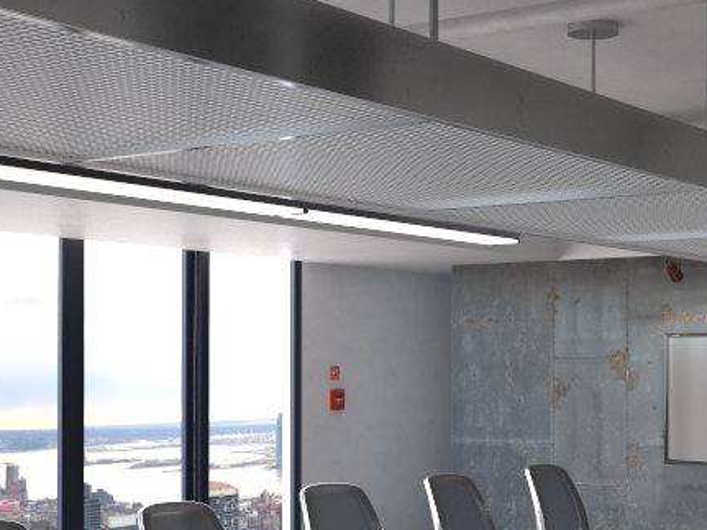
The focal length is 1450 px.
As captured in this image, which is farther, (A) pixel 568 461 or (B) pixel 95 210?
(A) pixel 568 461

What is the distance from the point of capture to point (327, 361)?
1189 centimetres

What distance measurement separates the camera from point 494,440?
1147cm

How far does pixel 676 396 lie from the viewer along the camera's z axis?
10.4m

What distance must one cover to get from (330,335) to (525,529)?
88.4 inches

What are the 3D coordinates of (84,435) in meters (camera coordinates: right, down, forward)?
(-1.81, 1.16, 9.96)

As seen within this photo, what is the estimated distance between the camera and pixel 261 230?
9.01 metres

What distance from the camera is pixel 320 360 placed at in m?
11.8

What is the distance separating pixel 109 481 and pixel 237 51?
7.50 m

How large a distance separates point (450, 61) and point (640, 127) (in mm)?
1035

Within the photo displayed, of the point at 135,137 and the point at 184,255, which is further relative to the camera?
the point at 184,255

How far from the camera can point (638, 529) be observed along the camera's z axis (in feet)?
34.9

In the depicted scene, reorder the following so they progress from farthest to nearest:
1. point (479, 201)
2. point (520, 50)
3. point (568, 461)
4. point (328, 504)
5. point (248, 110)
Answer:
point (568, 461), point (520, 50), point (328, 504), point (479, 201), point (248, 110)

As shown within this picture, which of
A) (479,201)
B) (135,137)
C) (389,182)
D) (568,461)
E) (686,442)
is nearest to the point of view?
(135,137)

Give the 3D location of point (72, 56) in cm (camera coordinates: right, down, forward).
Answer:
(-56, -42, 302)

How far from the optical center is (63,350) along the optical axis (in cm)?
984

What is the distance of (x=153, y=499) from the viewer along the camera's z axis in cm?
1043

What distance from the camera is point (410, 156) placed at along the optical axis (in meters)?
4.33

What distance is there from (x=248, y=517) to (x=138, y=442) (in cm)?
124

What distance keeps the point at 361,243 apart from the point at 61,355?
6.99ft

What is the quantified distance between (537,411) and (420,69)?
314 inches

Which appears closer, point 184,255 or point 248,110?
point 248,110

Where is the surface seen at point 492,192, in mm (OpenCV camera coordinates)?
(496, -255, 5169)
